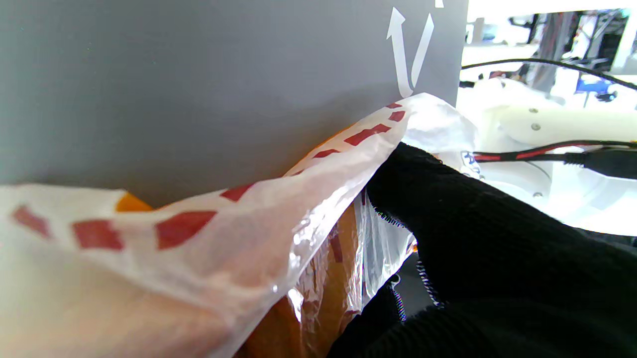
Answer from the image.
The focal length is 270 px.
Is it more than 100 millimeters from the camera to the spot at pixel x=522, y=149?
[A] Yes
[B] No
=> A
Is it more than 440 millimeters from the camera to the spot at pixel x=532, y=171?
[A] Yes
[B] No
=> B
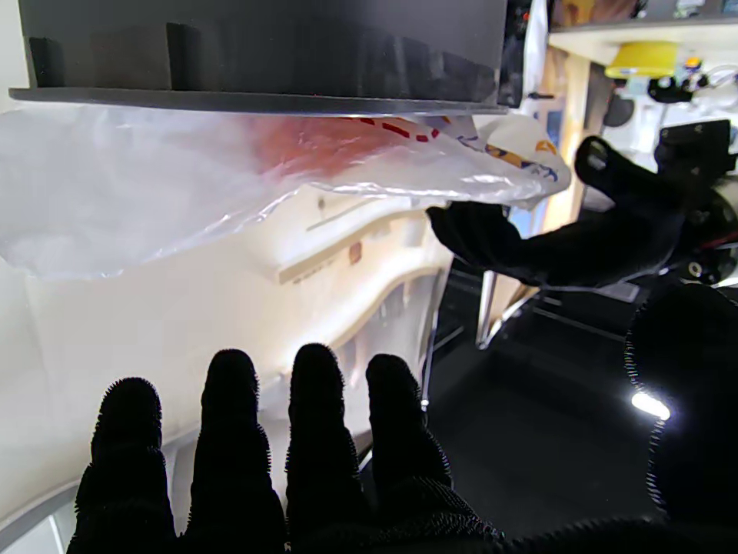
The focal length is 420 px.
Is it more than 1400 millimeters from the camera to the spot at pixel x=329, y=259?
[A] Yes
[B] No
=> B
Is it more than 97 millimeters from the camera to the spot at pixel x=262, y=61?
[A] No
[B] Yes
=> B
